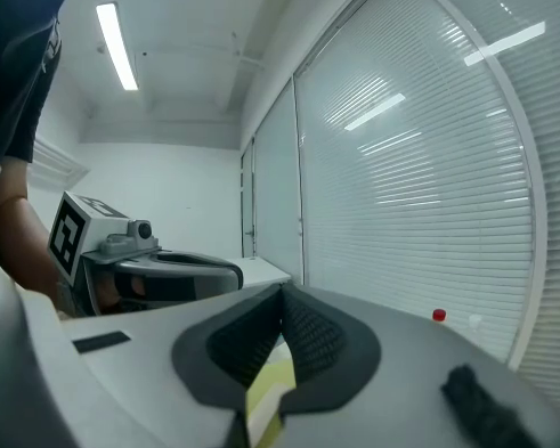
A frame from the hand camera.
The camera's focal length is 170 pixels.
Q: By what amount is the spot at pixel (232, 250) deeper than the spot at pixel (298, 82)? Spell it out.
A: one hundred eighty-six centimetres
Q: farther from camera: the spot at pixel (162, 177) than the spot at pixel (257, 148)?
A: yes
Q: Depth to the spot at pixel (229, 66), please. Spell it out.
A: one hundred eighty-four centimetres
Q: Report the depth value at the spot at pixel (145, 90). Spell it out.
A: one hundred eighty-one centimetres
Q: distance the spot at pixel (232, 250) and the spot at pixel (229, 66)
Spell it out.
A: two hundred ninety-six centimetres
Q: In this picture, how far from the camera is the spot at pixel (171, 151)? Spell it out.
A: two hundred forty-six centimetres
